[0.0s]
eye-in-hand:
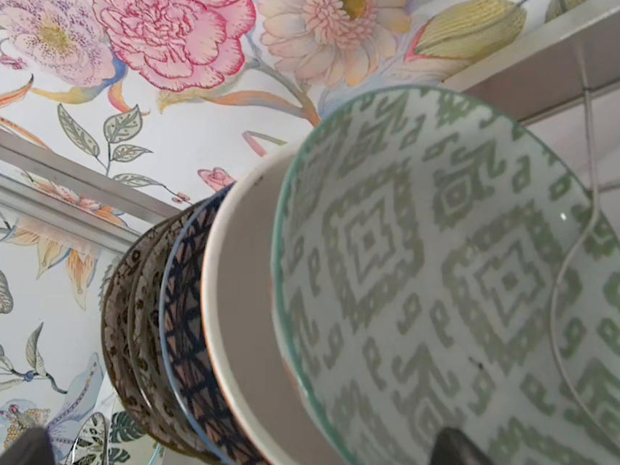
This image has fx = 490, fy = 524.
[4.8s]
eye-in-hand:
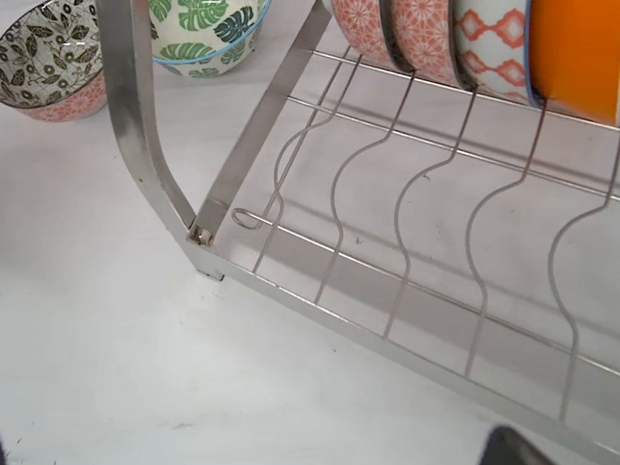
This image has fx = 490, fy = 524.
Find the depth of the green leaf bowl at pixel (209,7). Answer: 41.1 centimetres
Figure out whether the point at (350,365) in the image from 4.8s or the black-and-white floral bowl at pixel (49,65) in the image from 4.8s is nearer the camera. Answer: the point at (350,365) in the image from 4.8s
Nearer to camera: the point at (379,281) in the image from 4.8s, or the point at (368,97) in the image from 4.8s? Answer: the point at (379,281) in the image from 4.8s
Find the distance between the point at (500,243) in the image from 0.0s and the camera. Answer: 18.4 centimetres
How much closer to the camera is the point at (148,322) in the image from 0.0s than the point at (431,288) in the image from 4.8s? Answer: 10.6 centimetres
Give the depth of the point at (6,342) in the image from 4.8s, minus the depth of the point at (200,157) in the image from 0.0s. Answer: -18.8 centimetres
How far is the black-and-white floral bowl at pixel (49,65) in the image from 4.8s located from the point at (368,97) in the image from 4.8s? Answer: 28.0 centimetres
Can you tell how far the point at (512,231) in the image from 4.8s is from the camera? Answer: 31.6 centimetres
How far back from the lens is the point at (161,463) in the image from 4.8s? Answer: 28.0 centimetres
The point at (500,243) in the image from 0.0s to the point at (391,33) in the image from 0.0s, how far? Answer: 19.3 centimetres
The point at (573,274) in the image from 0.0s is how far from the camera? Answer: 17.6 centimetres
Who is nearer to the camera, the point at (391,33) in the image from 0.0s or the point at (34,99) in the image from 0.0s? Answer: the point at (391,33) in the image from 0.0s
